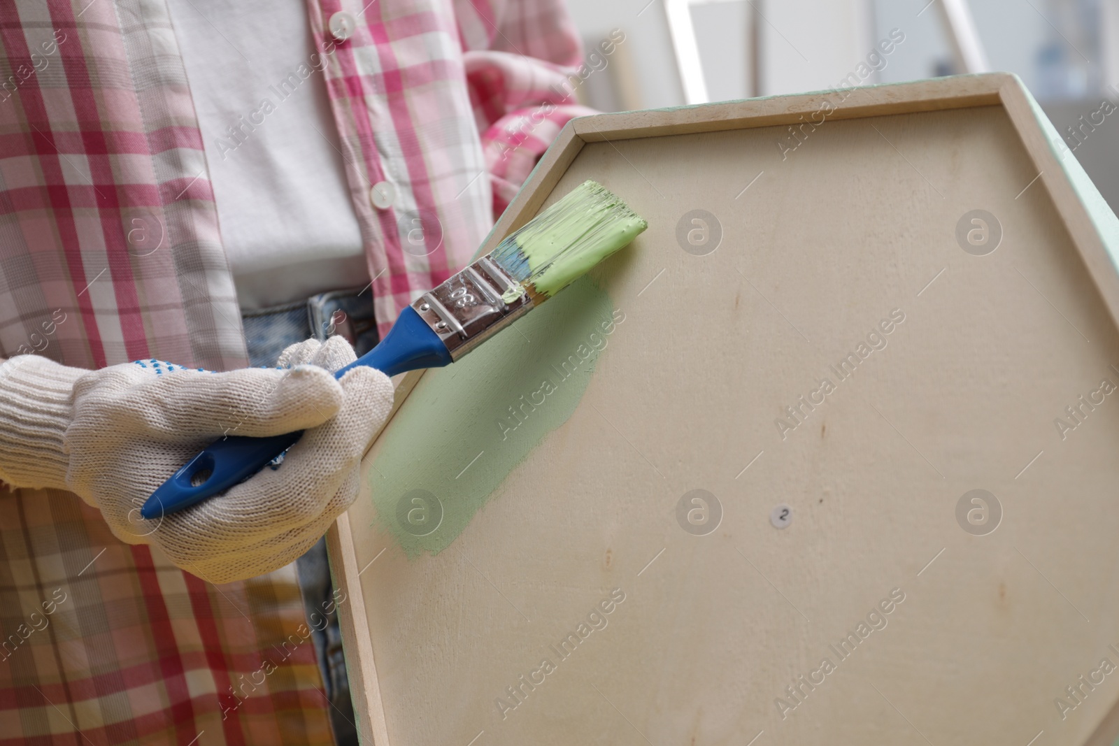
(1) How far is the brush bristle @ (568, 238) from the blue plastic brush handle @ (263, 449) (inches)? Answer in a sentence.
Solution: A string stretched from the brush bristle @ (568, 238) to the blue plastic brush handle @ (263, 449) would measure 5.2in.
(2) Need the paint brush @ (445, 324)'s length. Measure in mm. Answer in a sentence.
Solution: The estimate for the length of the paint brush @ (445, 324) is 206mm.
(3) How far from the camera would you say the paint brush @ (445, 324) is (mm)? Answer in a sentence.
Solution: The paint brush @ (445, 324) appears at a camera distance of 330mm.
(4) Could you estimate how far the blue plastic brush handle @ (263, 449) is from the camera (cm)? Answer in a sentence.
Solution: Relative to the camera, the blue plastic brush handle @ (263, 449) sits at a depth of 32.6cm.
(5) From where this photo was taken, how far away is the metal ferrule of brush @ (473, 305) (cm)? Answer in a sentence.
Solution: In camera coordinates, the metal ferrule of brush @ (473, 305) has a depth of 33.4cm.
